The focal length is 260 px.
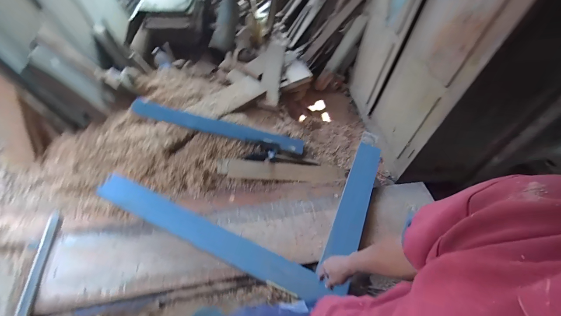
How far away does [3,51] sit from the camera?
3.692 ft

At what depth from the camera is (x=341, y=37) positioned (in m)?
1.960

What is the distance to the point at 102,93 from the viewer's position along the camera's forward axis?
61.77 inches

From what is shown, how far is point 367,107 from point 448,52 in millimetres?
869

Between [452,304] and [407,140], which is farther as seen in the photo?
[407,140]

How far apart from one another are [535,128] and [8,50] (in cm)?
244.0

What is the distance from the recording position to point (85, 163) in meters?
1.481

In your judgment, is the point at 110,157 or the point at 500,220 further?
the point at 110,157

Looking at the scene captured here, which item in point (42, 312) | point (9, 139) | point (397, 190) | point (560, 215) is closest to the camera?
point (560, 215)

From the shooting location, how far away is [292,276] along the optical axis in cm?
82.1

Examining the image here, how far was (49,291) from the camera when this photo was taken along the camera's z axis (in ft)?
2.482

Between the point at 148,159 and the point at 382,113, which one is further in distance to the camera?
the point at 382,113

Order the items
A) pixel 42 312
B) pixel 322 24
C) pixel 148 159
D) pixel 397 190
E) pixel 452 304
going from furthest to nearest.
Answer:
pixel 322 24 > pixel 148 159 > pixel 397 190 > pixel 42 312 > pixel 452 304

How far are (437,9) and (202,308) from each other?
1.799 meters

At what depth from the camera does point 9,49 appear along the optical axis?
1.135 meters

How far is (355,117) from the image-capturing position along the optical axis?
2.015m

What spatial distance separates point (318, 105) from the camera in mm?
2144

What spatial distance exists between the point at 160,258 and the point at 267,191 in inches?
25.03

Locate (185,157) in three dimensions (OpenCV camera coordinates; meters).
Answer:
(-0.496, -0.001, 1.351)

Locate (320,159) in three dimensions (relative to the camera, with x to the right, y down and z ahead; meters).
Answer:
(0.243, 0.012, 1.590)

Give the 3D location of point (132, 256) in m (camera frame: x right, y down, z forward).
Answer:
(-0.484, 0.321, 0.846)

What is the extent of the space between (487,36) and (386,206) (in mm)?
717

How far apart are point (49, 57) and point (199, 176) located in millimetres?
958
